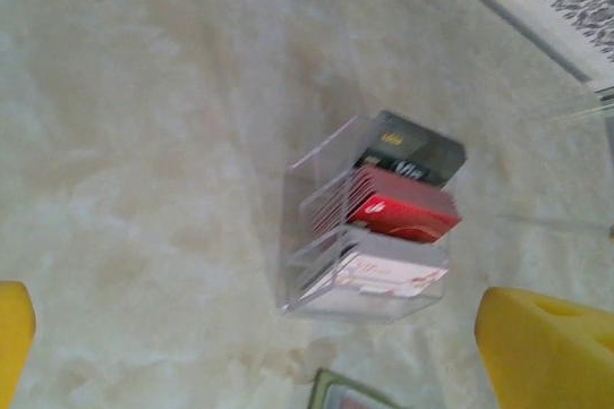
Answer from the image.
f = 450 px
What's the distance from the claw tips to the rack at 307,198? 19.5cm
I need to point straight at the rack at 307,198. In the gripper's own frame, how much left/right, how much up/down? Right 3.4cm, down 8.4cm
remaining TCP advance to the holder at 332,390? 11.3cm
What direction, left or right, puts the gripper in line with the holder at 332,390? Right
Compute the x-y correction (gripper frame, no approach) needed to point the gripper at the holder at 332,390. Right 4.9cm, down 18.7cm
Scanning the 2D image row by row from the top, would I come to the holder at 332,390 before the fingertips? No
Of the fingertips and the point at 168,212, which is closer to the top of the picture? The point at 168,212
